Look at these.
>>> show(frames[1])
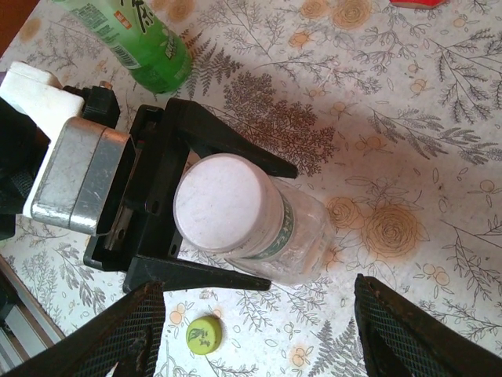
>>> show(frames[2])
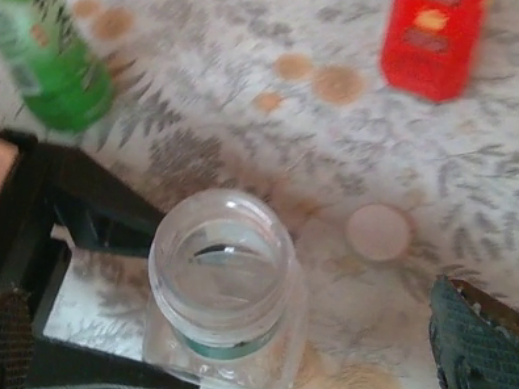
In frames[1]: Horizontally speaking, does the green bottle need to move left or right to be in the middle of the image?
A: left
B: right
B
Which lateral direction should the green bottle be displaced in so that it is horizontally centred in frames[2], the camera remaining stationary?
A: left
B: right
B
